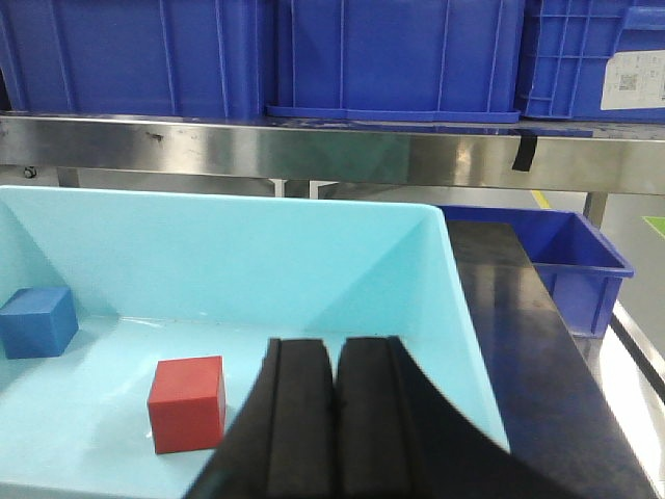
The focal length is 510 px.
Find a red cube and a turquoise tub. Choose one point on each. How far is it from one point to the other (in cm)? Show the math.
Red cube: at (187, 403), depth ~ 25.5 cm
Turquoise tub: at (312, 270), depth ~ 36.0 cm
Difference across the image ~ 8.1 cm
Depth difference = 36.0 - 25.5 = 10.5 cm
Total distance = sqrt(difference across the image**2 + depth difference**2) = sqrt(8.1**2 + 10.5**2) = 13.3 cm
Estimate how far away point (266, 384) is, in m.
0.094
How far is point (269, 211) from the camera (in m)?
0.348
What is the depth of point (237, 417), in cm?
8.7
